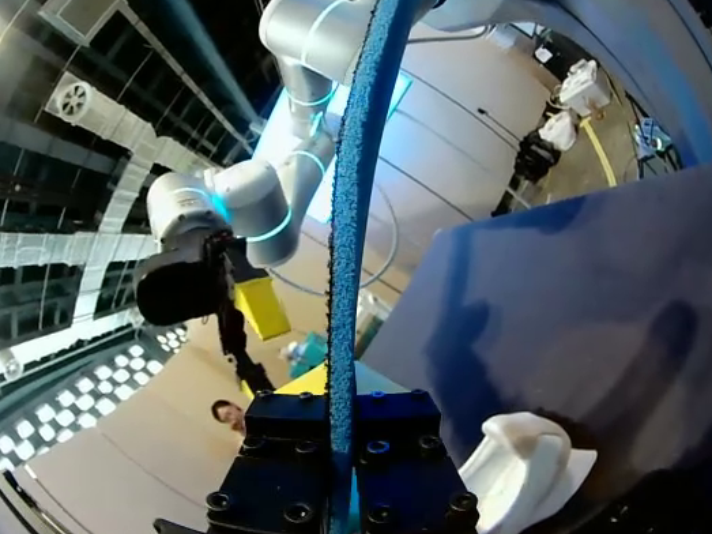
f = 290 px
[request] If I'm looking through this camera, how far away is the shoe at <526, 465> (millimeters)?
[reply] That's 146 mm.
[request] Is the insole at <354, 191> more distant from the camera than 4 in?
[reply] no
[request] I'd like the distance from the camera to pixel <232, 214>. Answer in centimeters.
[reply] Close to 38.0 cm.
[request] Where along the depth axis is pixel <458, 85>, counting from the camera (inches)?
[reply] It's roughly 76.7 in from the lens.
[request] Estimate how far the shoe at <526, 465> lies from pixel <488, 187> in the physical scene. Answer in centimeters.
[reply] 233.2 cm or so.
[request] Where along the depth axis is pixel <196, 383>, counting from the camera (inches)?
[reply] 86.6 in, roughly.
